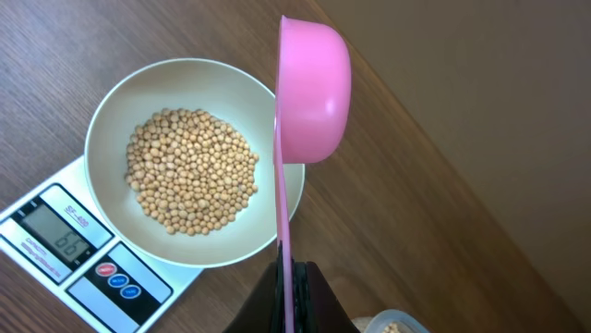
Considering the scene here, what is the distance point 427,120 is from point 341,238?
254 mm

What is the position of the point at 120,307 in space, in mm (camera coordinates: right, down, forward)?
(-149, 122, 256)

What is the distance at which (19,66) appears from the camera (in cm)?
27.9

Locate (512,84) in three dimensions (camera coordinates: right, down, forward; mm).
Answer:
(279, -103, 377)

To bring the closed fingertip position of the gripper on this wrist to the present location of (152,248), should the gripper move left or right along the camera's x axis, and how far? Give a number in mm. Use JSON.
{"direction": "left", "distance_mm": 99}

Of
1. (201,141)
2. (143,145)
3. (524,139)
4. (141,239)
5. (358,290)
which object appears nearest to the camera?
(141,239)

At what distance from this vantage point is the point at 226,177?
29.0cm

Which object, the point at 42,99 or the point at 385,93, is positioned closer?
the point at 42,99

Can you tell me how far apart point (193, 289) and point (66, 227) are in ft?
0.416

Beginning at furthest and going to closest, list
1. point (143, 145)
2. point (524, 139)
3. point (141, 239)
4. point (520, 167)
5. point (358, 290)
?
point (520, 167) > point (524, 139) > point (358, 290) > point (143, 145) > point (141, 239)

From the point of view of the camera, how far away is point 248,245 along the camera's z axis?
0.244 meters

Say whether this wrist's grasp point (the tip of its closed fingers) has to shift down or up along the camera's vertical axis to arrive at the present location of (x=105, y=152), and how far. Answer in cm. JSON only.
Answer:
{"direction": "up", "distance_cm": 4.5}

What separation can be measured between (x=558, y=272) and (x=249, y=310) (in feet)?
2.292

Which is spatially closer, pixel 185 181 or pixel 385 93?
pixel 185 181

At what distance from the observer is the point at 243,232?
0.887 feet

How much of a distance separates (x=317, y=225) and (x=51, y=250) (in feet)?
0.873

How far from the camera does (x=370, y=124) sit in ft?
1.501

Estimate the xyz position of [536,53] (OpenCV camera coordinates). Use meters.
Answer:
(0.279, -0.129, 0.340)

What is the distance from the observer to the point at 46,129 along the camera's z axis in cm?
27.6

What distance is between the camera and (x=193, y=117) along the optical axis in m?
0.289

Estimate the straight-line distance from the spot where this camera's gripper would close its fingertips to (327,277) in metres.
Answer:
0.294

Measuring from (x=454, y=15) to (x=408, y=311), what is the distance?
0.389m

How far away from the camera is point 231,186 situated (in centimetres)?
29.3

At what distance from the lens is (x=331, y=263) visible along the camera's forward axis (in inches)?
14.72

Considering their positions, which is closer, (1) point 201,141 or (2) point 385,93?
(1) point 201,141

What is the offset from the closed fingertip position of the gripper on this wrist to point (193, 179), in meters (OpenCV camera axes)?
(-0.092, -0.022, 0.184)

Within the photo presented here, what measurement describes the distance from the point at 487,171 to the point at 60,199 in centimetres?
56.6
